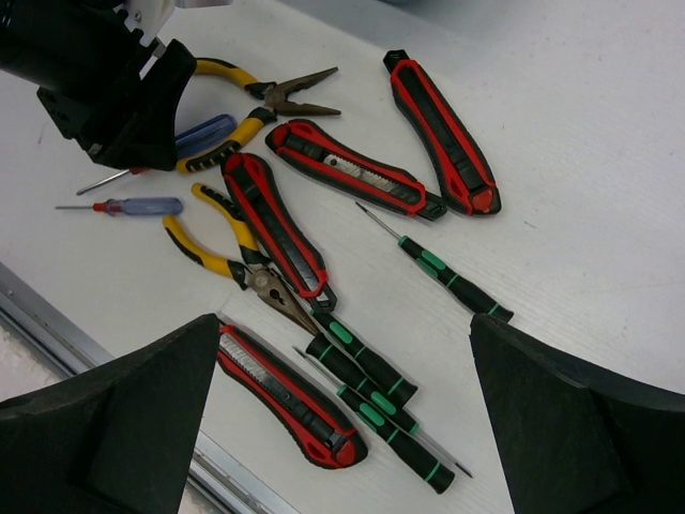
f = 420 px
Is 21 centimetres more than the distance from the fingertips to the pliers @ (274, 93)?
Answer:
No.
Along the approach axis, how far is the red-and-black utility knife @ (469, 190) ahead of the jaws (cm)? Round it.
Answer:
16 centimetres.
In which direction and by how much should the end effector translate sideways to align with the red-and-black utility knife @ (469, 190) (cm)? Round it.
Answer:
Right 9 centimetres.
